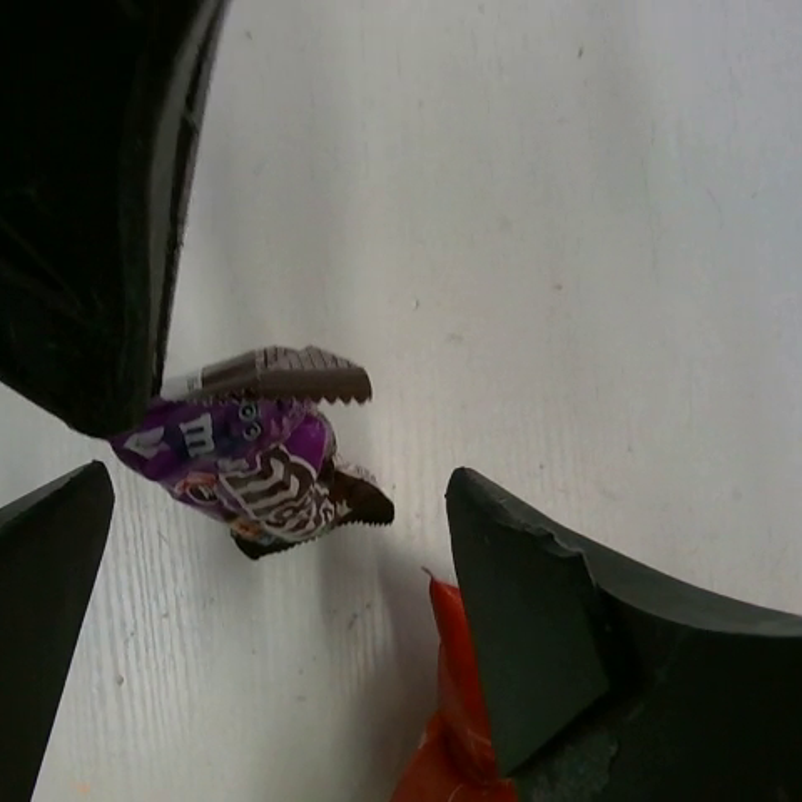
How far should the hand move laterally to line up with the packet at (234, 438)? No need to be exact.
Left: 8 millimeters.
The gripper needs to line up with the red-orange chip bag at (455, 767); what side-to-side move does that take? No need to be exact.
Right: 48 millimeters.
